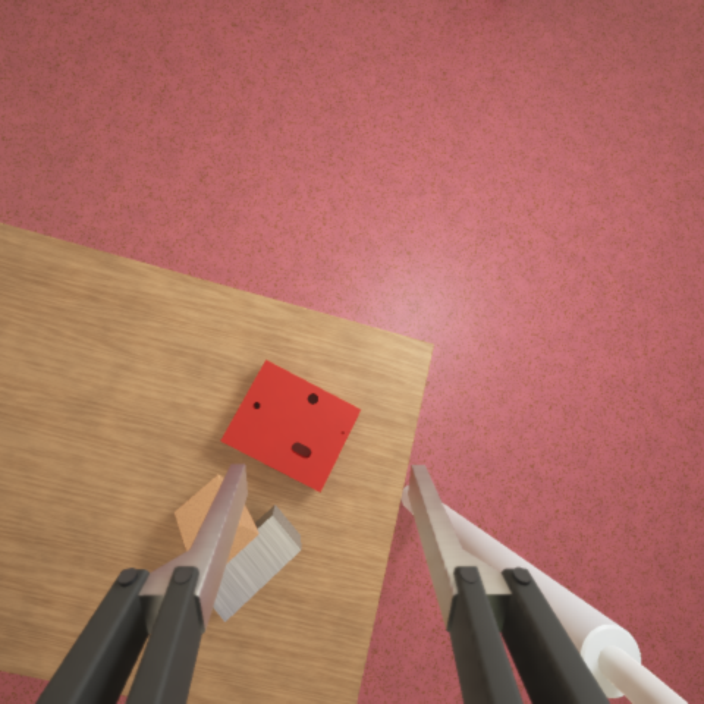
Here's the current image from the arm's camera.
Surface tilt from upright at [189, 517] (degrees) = 49°
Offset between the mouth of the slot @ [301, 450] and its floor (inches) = 0.8 in
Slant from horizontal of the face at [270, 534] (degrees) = 0°
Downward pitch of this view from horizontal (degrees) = 78°
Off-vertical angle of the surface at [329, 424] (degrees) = 90°
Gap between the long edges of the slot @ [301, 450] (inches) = 0.6 in
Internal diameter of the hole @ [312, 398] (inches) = 0.6 in
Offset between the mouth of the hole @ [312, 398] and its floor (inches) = 0.8 in
